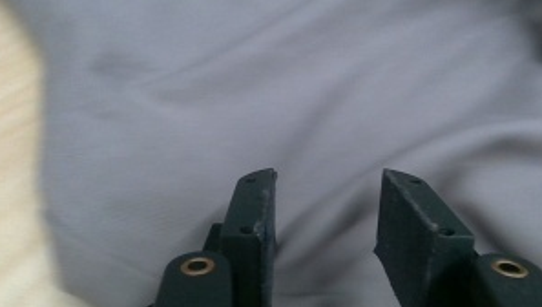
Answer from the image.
Of pixel column 342, row 28 and pixel column 367, row 211, which has the smaller depth?
1: pixel column 367, row 211 2: pixel column 342, row 28
1

Which one is farther, camera-wise: pixel column 440, row 192 or pixel column 449, row 44?
1: pixel column 440, row 192 2: pixel column 449, row 44
2

Is pixel column 281, row 287 set back farther from the camera than pixel column 338, row 194?
1: No 2: Yes
1

Roughly how far is pixel column 281, row 287 from pixel column 338, row 194 in the actual scene?
1: 7.7 cm 2: 4.2 cm
2

From this vantage point, how far off is pixel column 493, row 101?
1: 16.7 cm 2: 11.1 cm
1

Find the real distance, not the image one, between pixel column 367, row 211 and pixel column 440, row 192.
1: 1.4 cm 2: 2.6 cm
2

